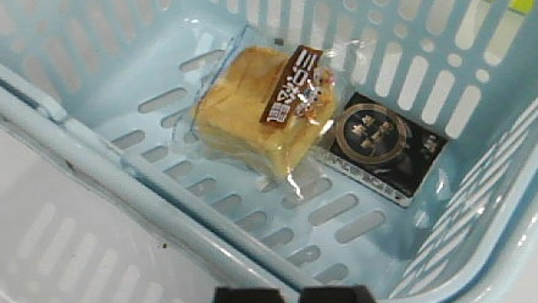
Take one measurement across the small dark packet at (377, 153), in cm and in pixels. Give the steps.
Actual size ~ 5.4 cm
Opposite edges: (361, 182), (398, 116)
Apparent size = sqrt((398 - 361)**2 + (182 - 116)**2) = 76 px
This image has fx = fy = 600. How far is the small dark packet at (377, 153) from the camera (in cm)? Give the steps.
Depth = focal length * actual size / apparent size = 600 * 5.4 / 76 = 42.6 cm
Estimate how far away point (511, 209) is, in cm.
21.9
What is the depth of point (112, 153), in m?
0.231
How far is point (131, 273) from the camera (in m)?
0.397
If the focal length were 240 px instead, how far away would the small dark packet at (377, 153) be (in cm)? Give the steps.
Depth = focal length * actual size / apparent size = 240 * 5.4 / 76 = 17.1 cm
